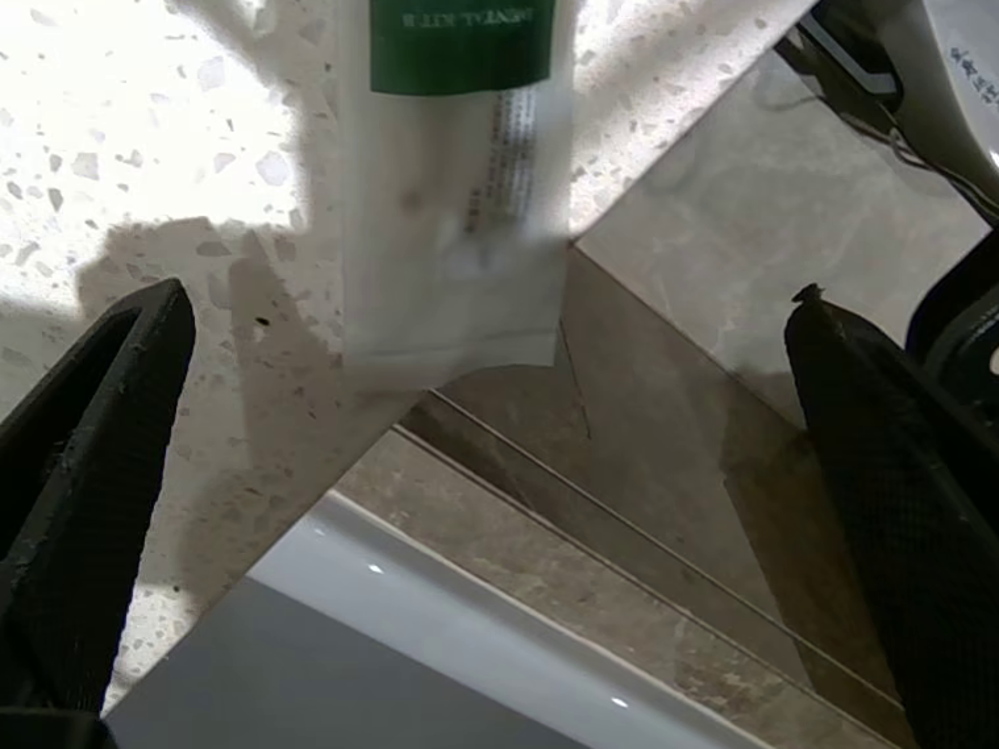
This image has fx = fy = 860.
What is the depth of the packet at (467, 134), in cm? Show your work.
True size: about 3.7 cm
Opposite edges: (345, 134), (571, 134)
Size in the image = 571 - 345 = 226 px
Distance = focal length * true size / size in the image = 860 * 3.7 / 226 = 14.1 cm
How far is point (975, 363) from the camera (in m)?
0.19
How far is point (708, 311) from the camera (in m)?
1.22
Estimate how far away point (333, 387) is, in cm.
16.8
